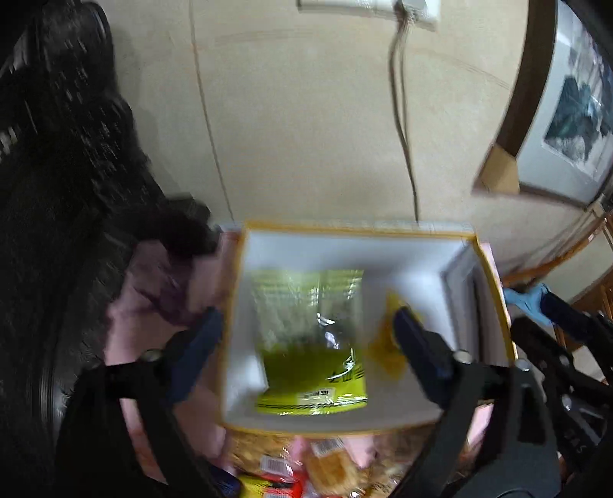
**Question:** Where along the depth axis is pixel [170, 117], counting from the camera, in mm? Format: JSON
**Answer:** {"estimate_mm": 263}

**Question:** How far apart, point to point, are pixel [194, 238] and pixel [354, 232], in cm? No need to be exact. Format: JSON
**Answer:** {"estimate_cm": 25}

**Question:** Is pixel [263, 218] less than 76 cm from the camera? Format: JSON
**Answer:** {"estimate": true}

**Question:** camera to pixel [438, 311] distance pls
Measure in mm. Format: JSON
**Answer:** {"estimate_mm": 327}

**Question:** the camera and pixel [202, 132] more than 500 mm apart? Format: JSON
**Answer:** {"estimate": false}

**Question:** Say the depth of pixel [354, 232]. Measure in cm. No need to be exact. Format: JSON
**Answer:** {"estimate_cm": 28}

